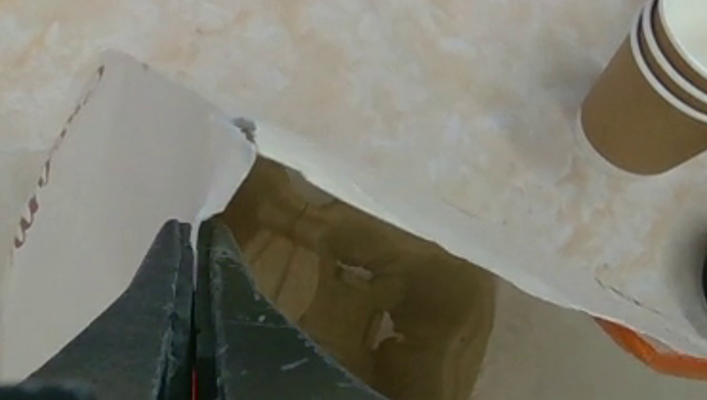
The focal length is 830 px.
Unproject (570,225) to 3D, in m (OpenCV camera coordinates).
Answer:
(0.125, 0.014, 0.522)

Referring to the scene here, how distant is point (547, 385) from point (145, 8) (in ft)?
1.097

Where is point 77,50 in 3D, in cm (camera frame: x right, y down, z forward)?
(-17.1, -9.2, 48.6)

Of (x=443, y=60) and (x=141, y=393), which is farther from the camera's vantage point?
(x=443, y=60)

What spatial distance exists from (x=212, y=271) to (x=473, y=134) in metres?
0.426

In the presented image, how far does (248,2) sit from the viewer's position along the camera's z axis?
0.534 m

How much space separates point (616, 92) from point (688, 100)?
0.161 feet

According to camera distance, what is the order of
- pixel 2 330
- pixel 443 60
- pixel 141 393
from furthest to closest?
pixel 443 60, pixel 2 330, pixel 141 393

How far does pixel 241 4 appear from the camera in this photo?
1.743 ft

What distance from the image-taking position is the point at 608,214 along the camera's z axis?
532 millimetres

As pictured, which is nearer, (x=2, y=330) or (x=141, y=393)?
(x=141, y=393)

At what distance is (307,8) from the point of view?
543 mm

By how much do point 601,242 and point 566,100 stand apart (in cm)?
9.8

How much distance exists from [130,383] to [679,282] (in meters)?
0.489

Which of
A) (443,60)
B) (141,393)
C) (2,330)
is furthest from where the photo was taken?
(443,60)

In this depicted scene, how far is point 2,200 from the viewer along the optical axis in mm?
435

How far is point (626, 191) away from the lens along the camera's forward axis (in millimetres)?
541

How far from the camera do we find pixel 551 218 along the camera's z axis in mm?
520

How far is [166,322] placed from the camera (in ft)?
0.317

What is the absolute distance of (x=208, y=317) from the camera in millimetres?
101

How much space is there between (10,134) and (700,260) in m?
0.413

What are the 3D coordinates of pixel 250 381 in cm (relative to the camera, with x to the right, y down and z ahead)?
(-1.0, 1.8, 8.1)
